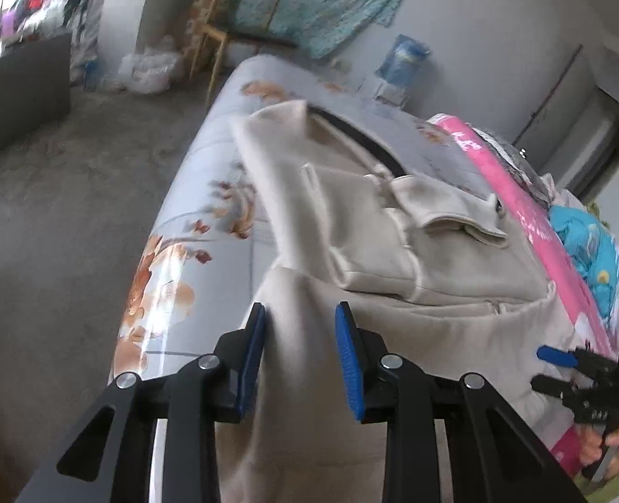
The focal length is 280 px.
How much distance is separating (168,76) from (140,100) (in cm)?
20.0

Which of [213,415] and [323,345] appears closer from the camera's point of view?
[213,415]

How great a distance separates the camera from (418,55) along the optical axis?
1.38 m

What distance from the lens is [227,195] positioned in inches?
7.45

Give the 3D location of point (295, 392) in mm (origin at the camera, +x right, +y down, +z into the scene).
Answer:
(-5, 57, 101)

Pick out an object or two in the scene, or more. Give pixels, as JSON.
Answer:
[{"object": "dark box", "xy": [16, 91]}]

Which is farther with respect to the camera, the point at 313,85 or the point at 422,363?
the point at 313,85

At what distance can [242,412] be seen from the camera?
0.07 metres

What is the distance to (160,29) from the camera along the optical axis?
102.9 centimetres

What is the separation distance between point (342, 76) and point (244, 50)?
0.73m

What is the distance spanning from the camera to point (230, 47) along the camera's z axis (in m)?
1.37

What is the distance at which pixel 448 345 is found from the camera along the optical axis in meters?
0.17

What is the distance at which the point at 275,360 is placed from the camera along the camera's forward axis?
4.12 inches

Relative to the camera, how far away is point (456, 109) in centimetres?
189.0

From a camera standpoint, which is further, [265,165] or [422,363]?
[265,165]

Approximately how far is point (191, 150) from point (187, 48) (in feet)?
5.25

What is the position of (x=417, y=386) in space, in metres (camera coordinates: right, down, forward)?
(0.030, 0.038, 0.067)

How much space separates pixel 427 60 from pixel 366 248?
7.091 feet
